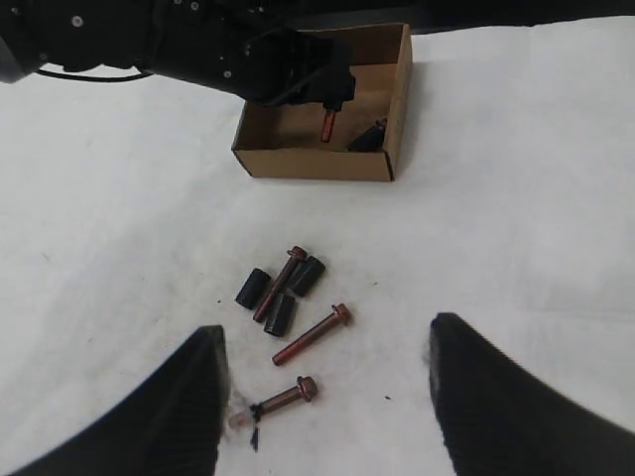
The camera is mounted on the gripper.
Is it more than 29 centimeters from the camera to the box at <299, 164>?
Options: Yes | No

Yes

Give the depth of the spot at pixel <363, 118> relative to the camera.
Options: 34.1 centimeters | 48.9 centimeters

48.9 centimeters

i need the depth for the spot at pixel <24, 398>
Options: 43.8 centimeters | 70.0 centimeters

43.8 centimeters

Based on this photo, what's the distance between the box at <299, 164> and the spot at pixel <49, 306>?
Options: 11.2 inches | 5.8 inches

11.2 inches

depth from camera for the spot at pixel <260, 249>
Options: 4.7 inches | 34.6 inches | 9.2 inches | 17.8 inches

17.8 inches

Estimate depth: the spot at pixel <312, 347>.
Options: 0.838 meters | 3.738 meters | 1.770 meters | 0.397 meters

0.397 meters

